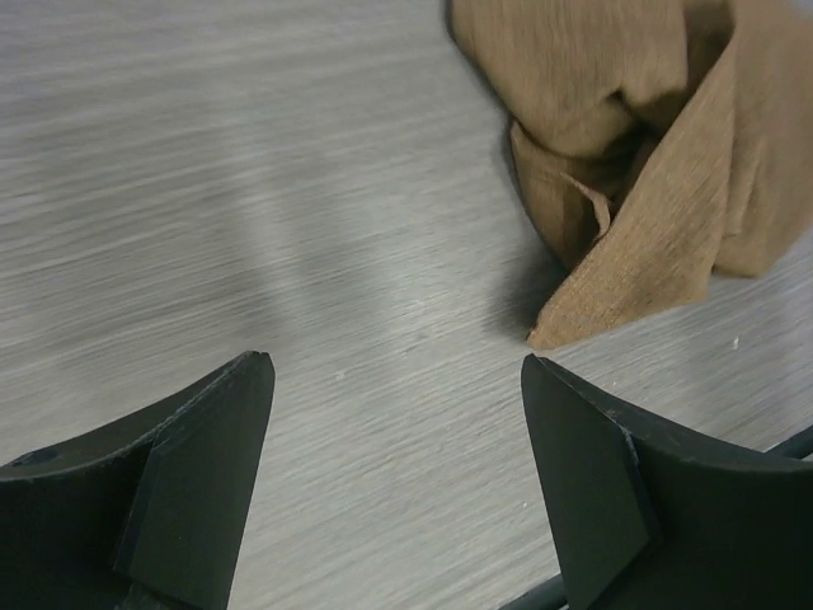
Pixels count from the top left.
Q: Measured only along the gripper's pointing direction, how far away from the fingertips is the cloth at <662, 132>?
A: 16 centimeters
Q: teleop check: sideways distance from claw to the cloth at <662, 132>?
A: 14 centimeters to the right
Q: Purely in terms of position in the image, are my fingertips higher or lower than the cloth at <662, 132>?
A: lower
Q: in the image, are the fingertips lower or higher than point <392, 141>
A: lower
